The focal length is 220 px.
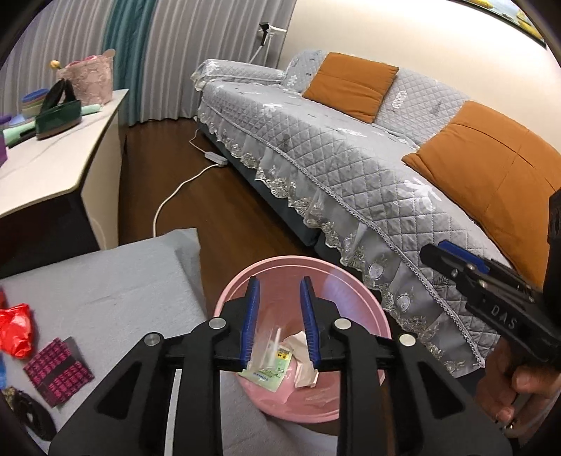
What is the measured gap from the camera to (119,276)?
197 mm

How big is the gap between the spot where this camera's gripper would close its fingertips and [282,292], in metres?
0.254

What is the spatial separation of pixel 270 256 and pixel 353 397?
67.4cm

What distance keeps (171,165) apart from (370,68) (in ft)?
3.993

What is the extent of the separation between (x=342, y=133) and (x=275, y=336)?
53.8 cm

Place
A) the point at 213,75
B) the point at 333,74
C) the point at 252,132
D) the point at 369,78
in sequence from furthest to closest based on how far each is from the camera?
the point at 213,75 → the point at 333,74 → the point at 369,78 → the point at 252,132

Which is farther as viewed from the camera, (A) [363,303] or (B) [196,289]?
(A) [363,303]

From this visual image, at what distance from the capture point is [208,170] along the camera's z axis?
3.431 ft

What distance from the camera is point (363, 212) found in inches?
18.75

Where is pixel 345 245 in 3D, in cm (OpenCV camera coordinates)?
(16.6, 4.3, 54.0)

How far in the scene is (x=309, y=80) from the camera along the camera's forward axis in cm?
128.1

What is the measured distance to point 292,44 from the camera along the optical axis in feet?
5.001

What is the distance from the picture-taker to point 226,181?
100.1 cm

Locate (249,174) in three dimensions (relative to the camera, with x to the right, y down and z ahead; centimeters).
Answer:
(-13.4, -23.3, 89.3)

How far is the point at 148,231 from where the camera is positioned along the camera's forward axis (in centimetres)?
64.7

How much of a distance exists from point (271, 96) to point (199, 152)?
0.578 metres

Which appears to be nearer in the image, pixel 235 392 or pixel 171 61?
pixel 235 392

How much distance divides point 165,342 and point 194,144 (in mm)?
1454

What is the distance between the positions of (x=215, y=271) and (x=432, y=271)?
1.865 ft

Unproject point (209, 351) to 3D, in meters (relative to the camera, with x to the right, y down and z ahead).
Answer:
(-0.024, 0.042, 0.063)

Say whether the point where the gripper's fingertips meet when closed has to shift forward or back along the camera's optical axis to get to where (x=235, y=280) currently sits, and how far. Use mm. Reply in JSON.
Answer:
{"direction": "forward", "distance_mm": 151}

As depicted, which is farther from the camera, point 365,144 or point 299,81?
point 299,81

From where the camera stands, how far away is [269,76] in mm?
1406

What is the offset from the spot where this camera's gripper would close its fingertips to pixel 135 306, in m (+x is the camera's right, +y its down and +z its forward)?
(-0.153, 0.048, 0.050)

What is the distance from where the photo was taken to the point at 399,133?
895 millimetres

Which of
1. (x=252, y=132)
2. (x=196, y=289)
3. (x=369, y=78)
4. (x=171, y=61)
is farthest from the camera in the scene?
(x=171, y=61)

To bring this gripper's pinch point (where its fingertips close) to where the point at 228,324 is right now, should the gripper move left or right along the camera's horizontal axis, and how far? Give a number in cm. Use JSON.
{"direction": "left", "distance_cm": 2.0}
